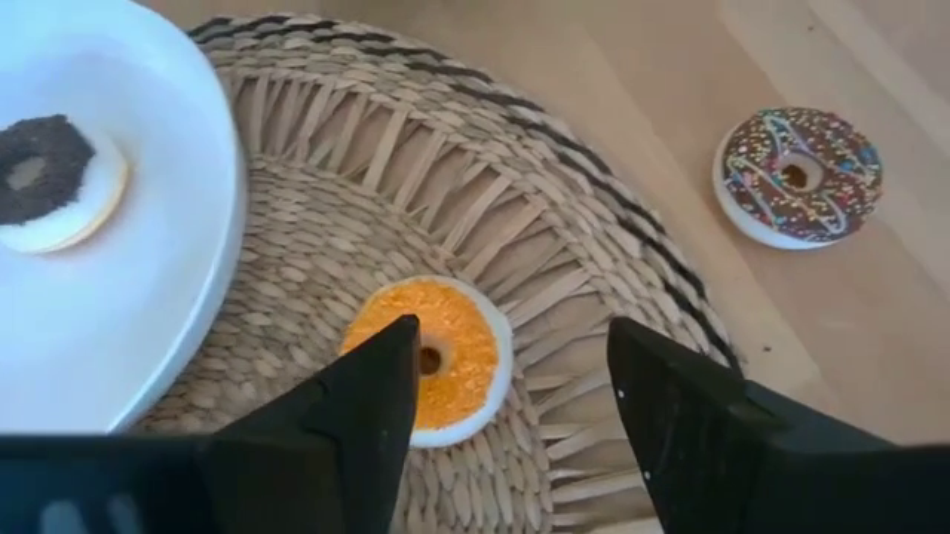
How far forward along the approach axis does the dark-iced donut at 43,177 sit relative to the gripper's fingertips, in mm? 66 millimeters
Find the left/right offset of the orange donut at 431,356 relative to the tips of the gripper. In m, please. left 0.023 meters
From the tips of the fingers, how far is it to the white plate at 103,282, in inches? 6.2 inches
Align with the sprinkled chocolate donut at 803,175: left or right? right
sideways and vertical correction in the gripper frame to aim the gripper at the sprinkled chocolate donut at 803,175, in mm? right 94 millimeters / up 29 millimeters
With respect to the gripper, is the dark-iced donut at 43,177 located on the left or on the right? left
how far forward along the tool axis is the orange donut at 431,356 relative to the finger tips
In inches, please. 0.8 inches
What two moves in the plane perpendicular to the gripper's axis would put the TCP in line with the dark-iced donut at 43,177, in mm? left 158 millimeters / up 26 millimeters
